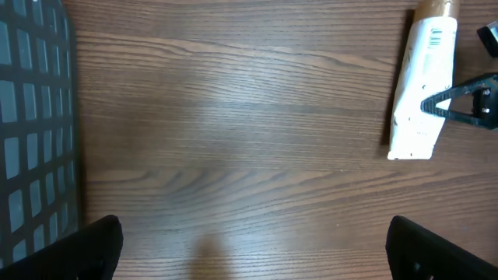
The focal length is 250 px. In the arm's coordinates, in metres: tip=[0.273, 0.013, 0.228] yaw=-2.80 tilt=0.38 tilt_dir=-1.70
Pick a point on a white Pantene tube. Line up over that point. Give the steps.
White Pantene tube: pixel (426, 76)
Where the gripper would land: (216, 144)
Offset right in the image ≈ 0.267 m
Offset up in the image ≈ 0.092 m
Image right, in the arm's axes = (cos(yaw), sin(yaw)) = (cos(-2.80), sin(-2.80)) = (-0.942, -0.335)
Image up, in the arm's axes = (-sin(yaw), cos(yaw)) = (0.335, -0.942)
Move = offset right * image right + offset up * image up = 0.267 * (-0.942, -0.335) + 0.092 * (0.335, -0.942) = (-0.221, -0.176) m
Goal = tip + move = (0.273, 0.013) + (-0.221, -0.176) = (0.052, -0.163) m
Length of the move = sqrt((-0.221)^2 + (-0.176)^2) = 0.283 m
Lined up before moving (within 0.02 m)? 0.283 >= 0.02, so no
